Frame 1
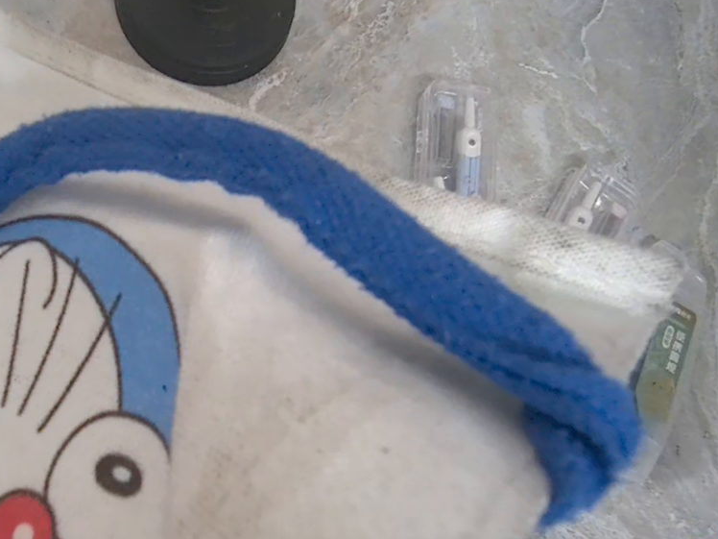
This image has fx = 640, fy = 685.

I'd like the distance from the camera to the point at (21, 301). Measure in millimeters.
120 mm
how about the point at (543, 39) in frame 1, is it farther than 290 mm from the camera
Yes
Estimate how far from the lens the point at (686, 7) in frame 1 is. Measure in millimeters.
542 mm
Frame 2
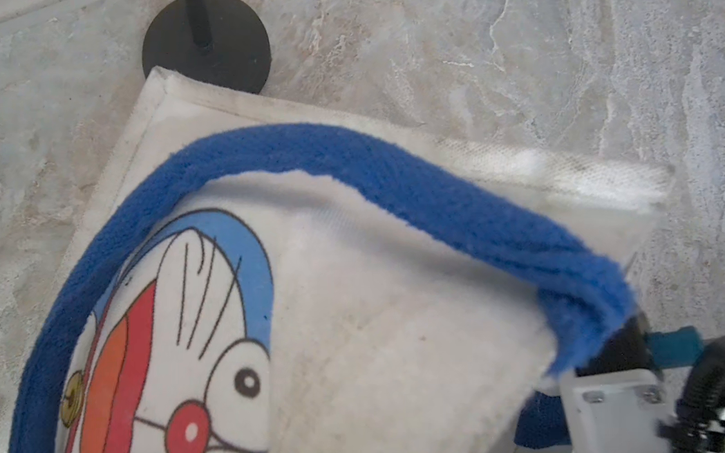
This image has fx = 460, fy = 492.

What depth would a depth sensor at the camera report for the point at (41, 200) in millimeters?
346 mm
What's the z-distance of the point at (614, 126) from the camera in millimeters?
441 mm
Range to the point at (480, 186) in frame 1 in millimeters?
439 mm
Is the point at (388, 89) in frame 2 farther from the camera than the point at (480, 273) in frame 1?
Yes
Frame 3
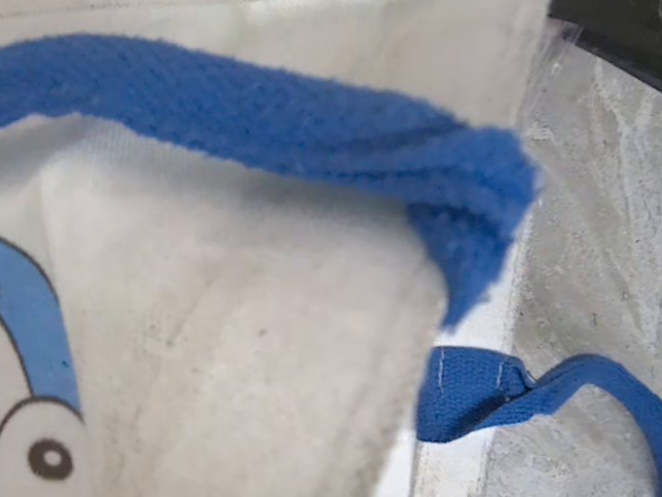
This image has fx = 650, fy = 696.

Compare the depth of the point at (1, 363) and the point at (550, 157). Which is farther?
The point at (550, 157)
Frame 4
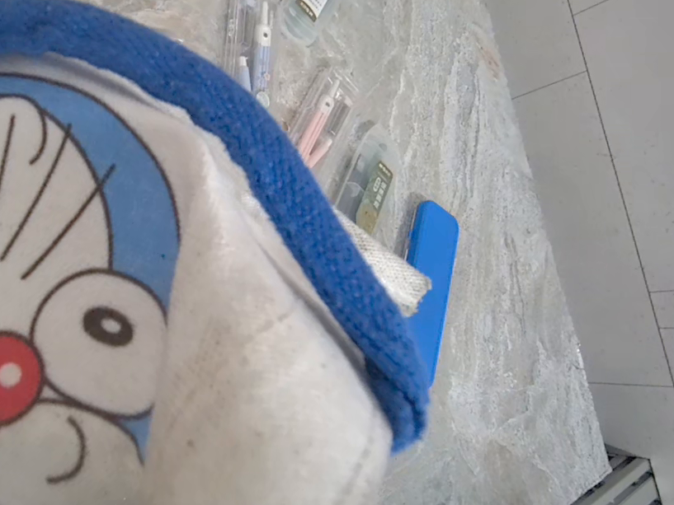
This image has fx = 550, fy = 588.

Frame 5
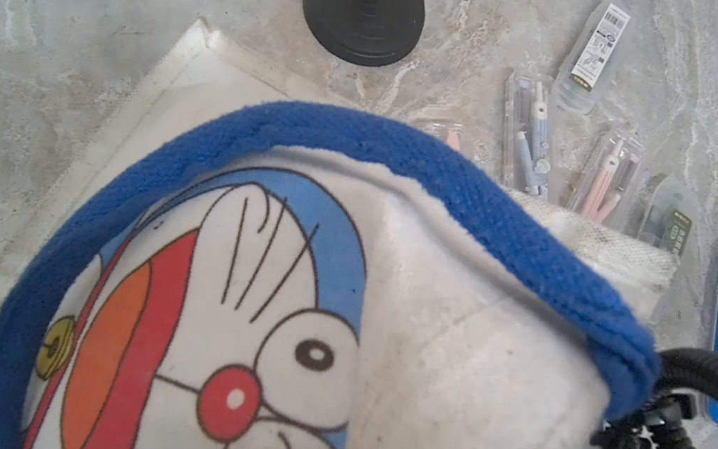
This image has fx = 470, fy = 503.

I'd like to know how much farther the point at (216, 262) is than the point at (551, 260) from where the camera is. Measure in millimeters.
30 mm
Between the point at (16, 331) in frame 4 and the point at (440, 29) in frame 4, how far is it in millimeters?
600 mm
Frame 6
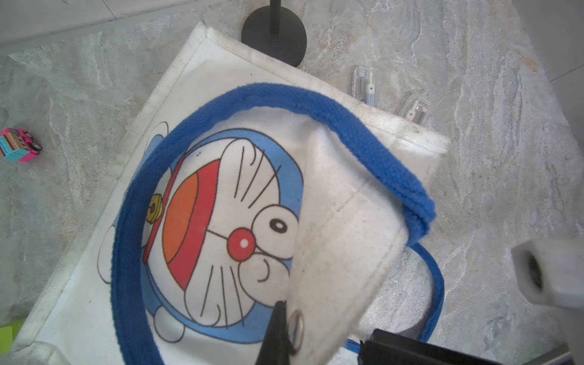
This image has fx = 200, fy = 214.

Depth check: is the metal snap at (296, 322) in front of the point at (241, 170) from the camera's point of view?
Yes
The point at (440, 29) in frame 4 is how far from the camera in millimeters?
638 mm
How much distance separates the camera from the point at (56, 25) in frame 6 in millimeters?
335 mm
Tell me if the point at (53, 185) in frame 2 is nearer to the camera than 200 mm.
No
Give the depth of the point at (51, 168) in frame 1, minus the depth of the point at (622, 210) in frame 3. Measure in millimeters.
-295 mm
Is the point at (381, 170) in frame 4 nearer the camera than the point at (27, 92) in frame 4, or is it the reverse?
The point at (27, 92) in frame 4
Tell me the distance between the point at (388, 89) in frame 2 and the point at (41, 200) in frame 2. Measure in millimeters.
303 mm
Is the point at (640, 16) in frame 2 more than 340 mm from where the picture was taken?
Yes
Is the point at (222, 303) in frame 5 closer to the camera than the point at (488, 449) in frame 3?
Yes
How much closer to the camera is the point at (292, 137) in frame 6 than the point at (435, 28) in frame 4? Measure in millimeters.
501 mm
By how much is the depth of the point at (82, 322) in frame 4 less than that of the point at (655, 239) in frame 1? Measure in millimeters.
358 mm
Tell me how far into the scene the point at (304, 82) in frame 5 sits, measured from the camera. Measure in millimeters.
407 mm
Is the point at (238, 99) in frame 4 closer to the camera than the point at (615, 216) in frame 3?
Yes
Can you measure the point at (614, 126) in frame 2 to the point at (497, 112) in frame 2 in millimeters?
96 mm
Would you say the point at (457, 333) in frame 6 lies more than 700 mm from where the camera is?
No
